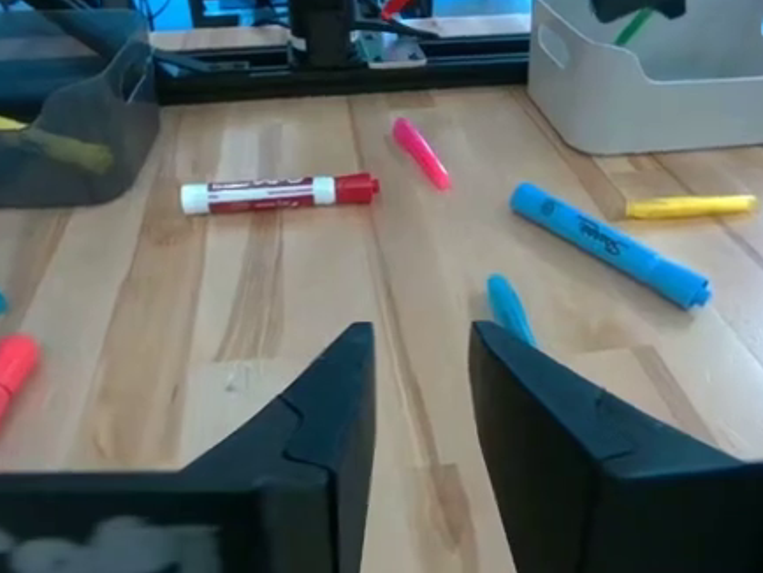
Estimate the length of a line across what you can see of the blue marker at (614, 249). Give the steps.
Real span ≈ 12.0 cm
Edge pixels: (512, 194), (708, 300)
Span in the image = √((708 - 512)² + (300 - 194)²) = 223 px
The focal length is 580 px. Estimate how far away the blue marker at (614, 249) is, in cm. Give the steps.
Distance from the camera = focal length × real span / span in the image = 580 × 12.0 / 223 = 31.2 cm
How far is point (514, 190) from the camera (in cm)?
35.1
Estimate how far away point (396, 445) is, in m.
0.235
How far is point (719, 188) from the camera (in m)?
0.379
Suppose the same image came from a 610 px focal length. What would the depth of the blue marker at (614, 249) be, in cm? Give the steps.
Distance from the camera = focal length × real span / span in the image = 610 × 12.0 / 223 = 32.8 cm
